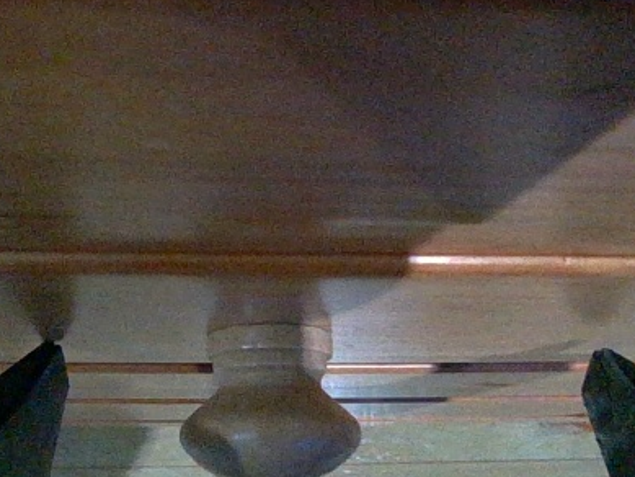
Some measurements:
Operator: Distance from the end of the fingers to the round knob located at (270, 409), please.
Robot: roughly 0.5 inches
